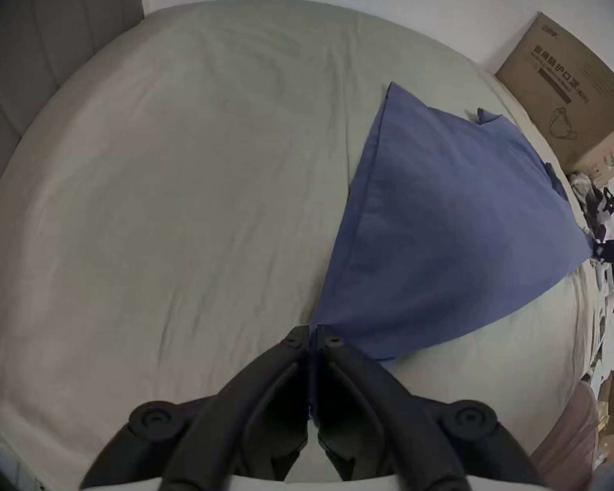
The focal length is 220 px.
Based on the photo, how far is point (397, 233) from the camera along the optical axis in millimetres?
174

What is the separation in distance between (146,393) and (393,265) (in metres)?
0.202

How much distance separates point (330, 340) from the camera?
0.092 meters

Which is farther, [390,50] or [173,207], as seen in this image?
[390,50]

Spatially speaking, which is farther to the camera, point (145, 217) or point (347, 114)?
point (347, 114)

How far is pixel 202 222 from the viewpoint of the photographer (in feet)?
0.479

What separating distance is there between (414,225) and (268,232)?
0.122m

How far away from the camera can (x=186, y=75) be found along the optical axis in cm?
20.0

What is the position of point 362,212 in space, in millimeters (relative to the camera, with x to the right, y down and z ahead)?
(44, -26, 173)

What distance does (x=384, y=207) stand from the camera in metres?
0.180

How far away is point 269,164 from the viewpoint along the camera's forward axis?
0.170m

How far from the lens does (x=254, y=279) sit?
14.0 cm

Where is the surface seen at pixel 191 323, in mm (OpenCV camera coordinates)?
(-72, 49, 124)

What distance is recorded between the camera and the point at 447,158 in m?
0.213

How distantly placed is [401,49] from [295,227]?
514 millimetres

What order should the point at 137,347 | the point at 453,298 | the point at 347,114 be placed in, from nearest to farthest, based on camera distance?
1. the point at 137,347
2. the point at 453,298
3. the point at 347,114

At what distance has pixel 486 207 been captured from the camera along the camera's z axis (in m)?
0.200

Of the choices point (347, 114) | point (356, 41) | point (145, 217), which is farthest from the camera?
point (356, 41)

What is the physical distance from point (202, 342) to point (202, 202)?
9.6cm

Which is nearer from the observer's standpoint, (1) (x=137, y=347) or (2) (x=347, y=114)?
(1) (x=137, y=347)

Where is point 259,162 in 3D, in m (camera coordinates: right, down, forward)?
(-0.038, -0.066, 0.169)

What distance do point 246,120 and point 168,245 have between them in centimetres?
13.2

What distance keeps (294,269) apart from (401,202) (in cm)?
11.2
